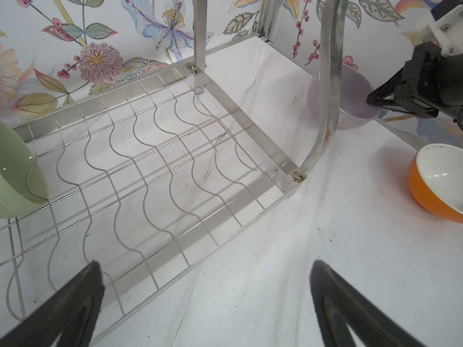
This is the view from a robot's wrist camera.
Is the dish rack located at (x=165, y=170) offset to the right relative to the end effector? Reply YES or NO.
NO.
If the camera-carrying gripper advances 20 in, do the fingertips stop short of the point even with the dish rack located at (x=165, y=170)? Reply YES or NO.
NO.
